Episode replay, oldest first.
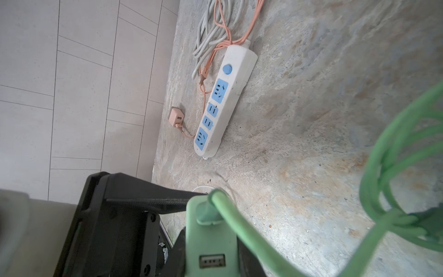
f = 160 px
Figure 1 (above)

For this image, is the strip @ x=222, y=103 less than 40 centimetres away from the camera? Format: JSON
{"value": true}
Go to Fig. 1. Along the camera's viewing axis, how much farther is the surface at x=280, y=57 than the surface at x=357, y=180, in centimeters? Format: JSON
{"value_cm": 7.2}
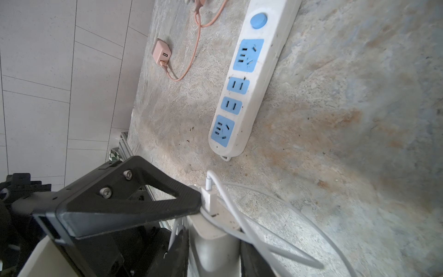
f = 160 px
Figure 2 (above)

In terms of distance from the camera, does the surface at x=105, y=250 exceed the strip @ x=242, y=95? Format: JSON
{"value": false}
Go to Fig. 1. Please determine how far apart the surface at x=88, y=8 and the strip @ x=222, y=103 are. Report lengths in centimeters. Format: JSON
{"value_cm": 53.2}
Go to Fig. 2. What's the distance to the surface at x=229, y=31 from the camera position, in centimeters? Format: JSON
{"value_cm": 24.7}
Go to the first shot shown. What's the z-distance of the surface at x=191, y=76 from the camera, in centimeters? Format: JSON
{"value_cm": 42.5}
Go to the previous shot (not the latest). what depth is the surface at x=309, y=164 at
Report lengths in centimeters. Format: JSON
{"value_cm": 17.7}
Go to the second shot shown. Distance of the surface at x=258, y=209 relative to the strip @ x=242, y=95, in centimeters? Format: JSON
{"value_cm": 13.7}
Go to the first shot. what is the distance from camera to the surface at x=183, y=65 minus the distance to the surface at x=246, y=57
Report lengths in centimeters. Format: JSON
{"value_cm": 23.0}
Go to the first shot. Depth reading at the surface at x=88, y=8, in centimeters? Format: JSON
{"value_cm": 45.8}
